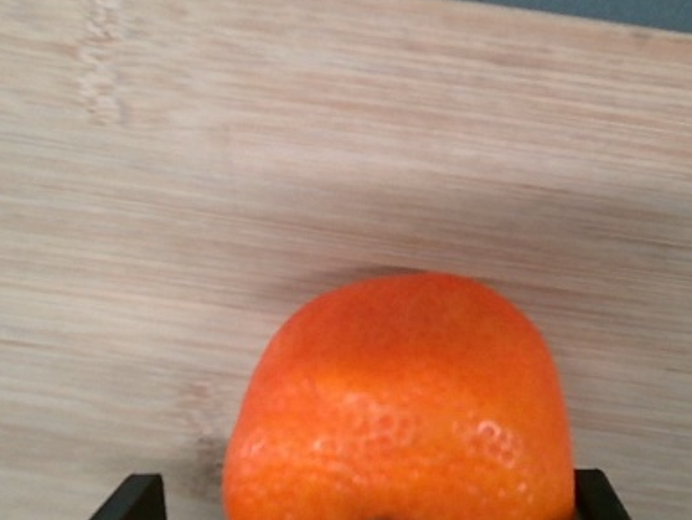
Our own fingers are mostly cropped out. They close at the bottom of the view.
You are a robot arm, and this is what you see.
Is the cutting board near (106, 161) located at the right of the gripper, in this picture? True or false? false
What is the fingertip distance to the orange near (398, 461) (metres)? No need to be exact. about 0.06 m
